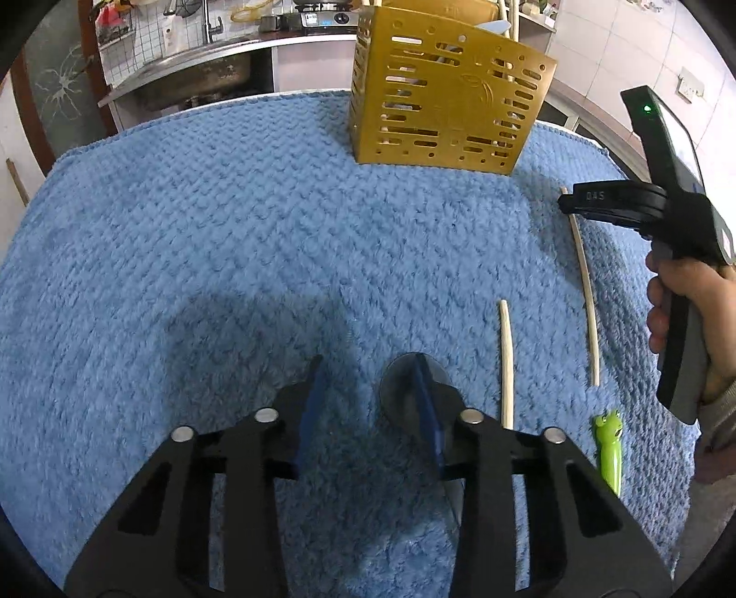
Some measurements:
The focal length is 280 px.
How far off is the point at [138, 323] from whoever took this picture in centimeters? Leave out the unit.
12.3
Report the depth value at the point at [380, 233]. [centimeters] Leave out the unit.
17.2
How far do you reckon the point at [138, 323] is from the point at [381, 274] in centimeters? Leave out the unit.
14.5
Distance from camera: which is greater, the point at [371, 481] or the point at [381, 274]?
point at [381, 274]
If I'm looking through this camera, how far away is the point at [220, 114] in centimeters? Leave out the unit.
25.2
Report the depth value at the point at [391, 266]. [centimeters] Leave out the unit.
15.9
